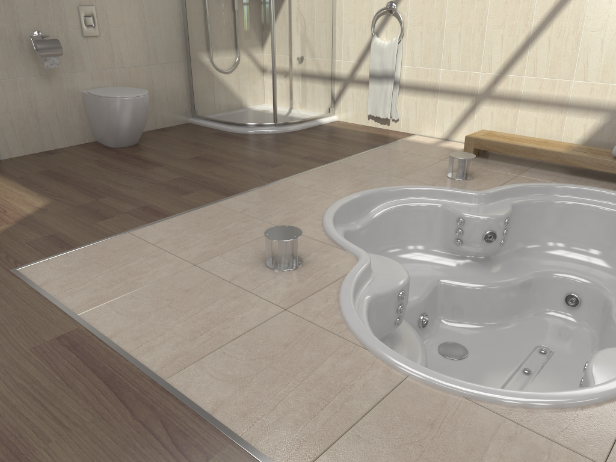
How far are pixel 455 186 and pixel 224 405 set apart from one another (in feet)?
6.70

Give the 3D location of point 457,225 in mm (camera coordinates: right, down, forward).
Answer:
(787, -27, 2810)

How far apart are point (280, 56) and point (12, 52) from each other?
5.90 feet

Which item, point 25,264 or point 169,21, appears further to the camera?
point 169,21

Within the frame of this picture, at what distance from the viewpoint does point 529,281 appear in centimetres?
288

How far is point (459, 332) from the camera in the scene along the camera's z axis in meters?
2.80

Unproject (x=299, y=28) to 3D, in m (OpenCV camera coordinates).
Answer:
(-0.06, -1.54, 4.05)

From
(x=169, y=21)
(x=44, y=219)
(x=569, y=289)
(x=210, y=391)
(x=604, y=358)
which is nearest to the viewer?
(x=210, y=391)

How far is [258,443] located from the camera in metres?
1.27

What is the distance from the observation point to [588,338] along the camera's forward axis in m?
2.74

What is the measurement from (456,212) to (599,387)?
147 cm

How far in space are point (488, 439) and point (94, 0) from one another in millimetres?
3737

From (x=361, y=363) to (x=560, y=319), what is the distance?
1.83 m

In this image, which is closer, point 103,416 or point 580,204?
point 103,416

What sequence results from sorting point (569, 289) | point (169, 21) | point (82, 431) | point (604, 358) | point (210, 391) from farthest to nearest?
point (169, 21) → point (569, 289) → point (604, 358) → point (210, 391) → point (82, 431)

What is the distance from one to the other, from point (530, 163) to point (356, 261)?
185cm

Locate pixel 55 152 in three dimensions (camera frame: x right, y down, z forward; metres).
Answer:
(-1.76, -0.54, 3.70)

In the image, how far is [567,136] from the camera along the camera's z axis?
3415 millimetres

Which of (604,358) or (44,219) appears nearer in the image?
(604,358)

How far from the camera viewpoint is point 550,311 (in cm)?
295

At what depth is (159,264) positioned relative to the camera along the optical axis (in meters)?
2.13

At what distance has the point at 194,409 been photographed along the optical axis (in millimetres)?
1375

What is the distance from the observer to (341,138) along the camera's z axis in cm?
404
